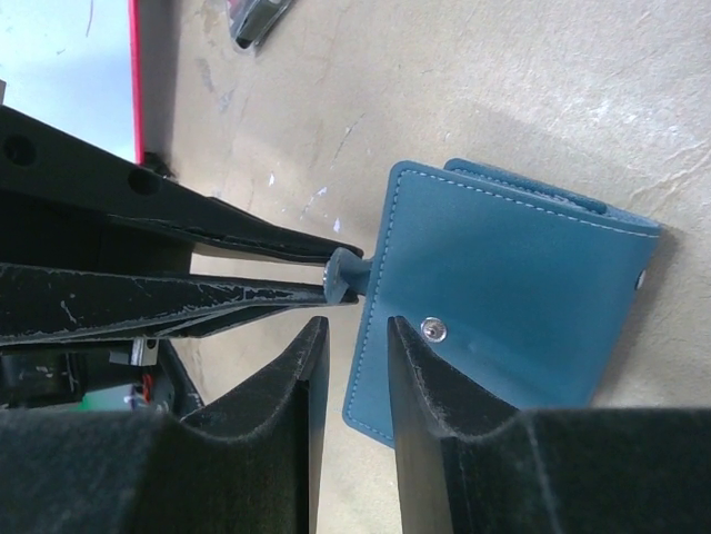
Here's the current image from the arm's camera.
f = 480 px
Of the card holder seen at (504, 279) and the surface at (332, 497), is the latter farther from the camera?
Yep.
